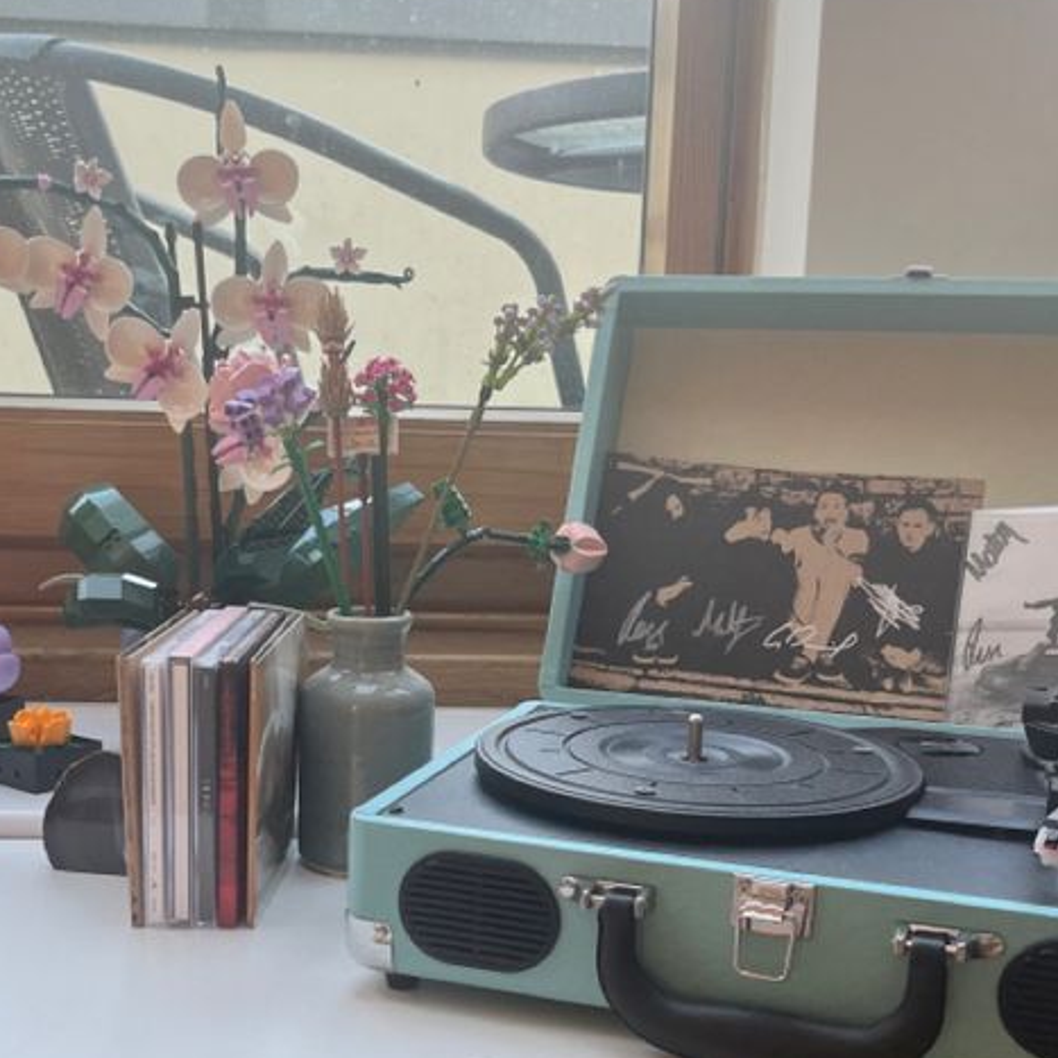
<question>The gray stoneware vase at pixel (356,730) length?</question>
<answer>~12.0 cm</answer>
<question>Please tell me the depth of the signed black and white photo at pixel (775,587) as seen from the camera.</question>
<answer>~96.8 cm</answer>
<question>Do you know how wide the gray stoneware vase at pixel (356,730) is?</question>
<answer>~6.3 cm</answer>
